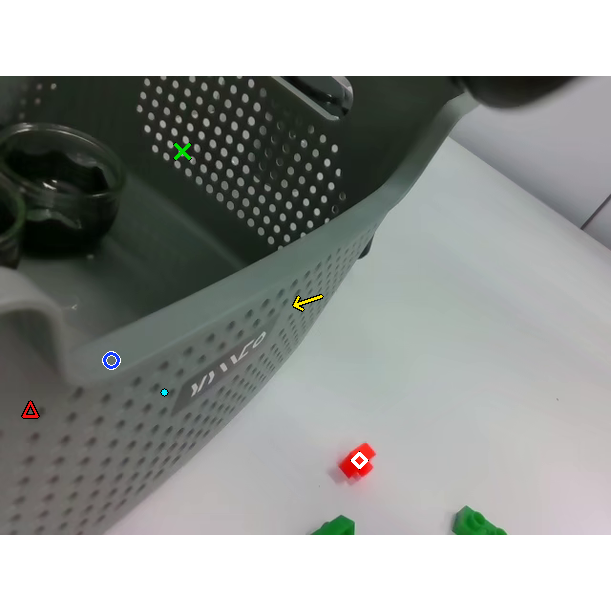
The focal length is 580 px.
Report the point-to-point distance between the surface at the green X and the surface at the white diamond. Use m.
roughly 0.246 m
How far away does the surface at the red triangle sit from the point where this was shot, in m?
Roughly 0.126 m.
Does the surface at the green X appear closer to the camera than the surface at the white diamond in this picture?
no
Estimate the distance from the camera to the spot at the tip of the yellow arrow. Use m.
The depth is 0.247 m.
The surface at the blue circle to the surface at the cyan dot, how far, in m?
~0.058 m
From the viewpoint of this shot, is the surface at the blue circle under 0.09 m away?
no
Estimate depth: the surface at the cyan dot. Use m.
It's 0.182 m away.
